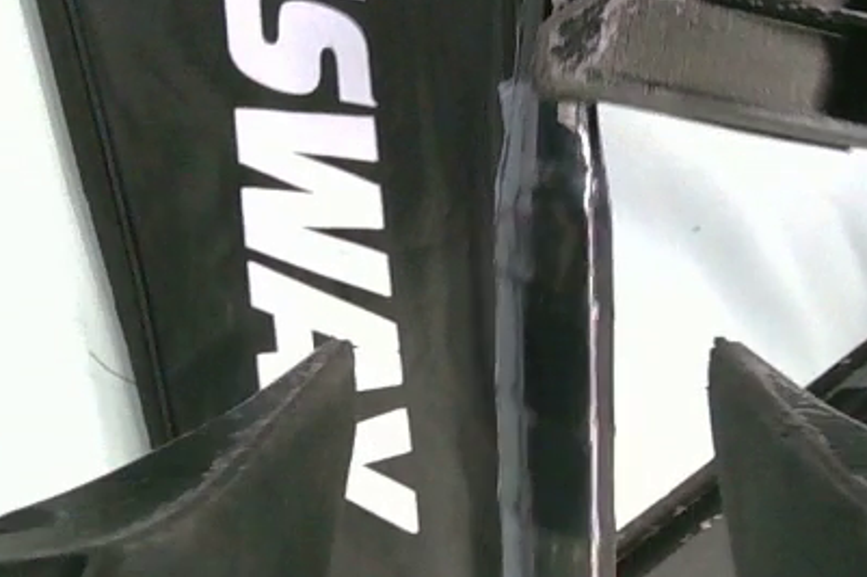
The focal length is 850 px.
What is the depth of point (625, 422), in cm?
38.2
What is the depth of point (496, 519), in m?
0.31
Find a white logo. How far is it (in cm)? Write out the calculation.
Pixel: (275, 44)
Endpoints: (241, 72), (368, 60)
Span in the image = √((368 − 241)² + (72 − 60)²) = 128 px
Real span ≈ 4.6 cm
Distance = focal length × real span ÷ span in the image = 850 × 4.6 ÷ 128 = 30.5 cm
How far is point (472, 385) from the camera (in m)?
0.32
